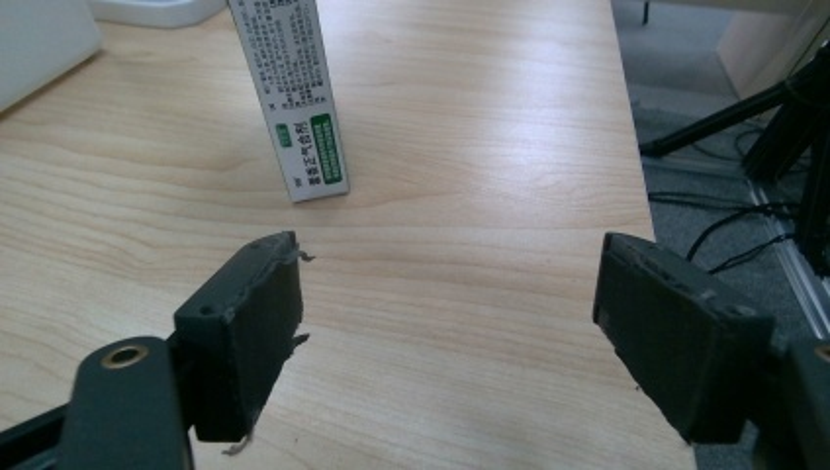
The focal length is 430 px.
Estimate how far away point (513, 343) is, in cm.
15.0
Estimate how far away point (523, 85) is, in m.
0.277
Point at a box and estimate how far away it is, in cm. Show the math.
Location: (290, 96)
Endpoints: (261, 101), (332, 88)
Span in pixels = √((332 - 261)² + (101 - 88)²) = 72 px
True span ≈ 2.7 cm
Distance = focal length × true span / span in pixels = 430 × 2.7 / 72 = 16.1 cm
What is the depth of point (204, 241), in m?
0.183
